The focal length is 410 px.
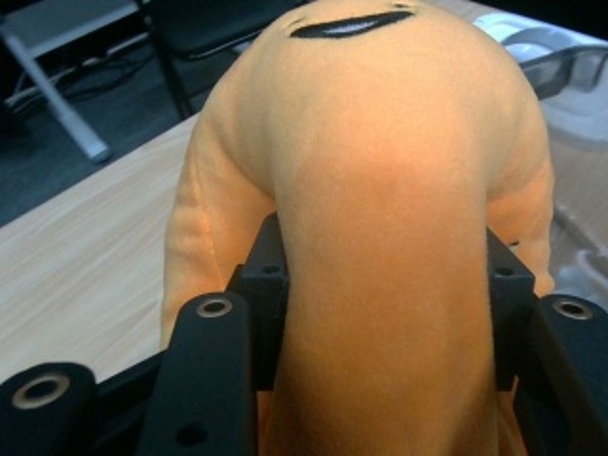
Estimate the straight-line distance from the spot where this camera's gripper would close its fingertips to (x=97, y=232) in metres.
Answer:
0.364

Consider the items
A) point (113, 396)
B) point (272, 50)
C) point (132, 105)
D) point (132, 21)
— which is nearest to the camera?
point (113, 396)

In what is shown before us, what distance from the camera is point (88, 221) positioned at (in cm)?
41.8

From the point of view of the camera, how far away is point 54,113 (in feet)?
5.669

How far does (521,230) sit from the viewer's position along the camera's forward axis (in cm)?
11.3

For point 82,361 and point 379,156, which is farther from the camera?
point 82,361

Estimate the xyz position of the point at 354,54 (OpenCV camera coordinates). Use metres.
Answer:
(0.011, -0.037, 0.087)

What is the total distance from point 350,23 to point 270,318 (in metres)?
0.069

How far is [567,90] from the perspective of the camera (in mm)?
423

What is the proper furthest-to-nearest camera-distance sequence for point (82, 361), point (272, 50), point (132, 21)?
point (132, 21), point (82, 361), point (272, 50)

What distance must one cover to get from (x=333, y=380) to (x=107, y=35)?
228.0 centimetres

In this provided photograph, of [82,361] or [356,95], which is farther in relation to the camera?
[82,361]

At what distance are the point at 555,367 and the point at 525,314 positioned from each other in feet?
0.057

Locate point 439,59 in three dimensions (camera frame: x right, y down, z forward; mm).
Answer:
(30, -37, 87)

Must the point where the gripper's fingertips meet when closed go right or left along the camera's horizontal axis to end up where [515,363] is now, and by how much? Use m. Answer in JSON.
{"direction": "right", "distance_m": 0.024}

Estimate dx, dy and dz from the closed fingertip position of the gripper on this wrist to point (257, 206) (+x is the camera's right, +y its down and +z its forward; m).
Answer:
(-0.031, -0.013, 0.007)

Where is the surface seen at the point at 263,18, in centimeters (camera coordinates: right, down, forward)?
(-10.7, -55.9, 109.9)

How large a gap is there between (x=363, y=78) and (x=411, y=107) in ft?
0.038

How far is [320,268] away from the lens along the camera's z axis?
0.253 ft

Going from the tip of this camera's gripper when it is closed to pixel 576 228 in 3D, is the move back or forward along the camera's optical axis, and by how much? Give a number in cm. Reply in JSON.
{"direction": "forward", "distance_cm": 20.6}

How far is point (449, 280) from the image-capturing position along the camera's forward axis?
7.4 cm

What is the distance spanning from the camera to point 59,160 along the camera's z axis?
1647 millimetres

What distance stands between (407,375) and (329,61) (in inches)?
2.55

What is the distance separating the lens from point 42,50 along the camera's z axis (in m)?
1.674

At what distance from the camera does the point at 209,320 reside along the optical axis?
0.072 m

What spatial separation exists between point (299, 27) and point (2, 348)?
372mm

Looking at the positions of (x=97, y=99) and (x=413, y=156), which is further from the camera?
(x=97, y=99)
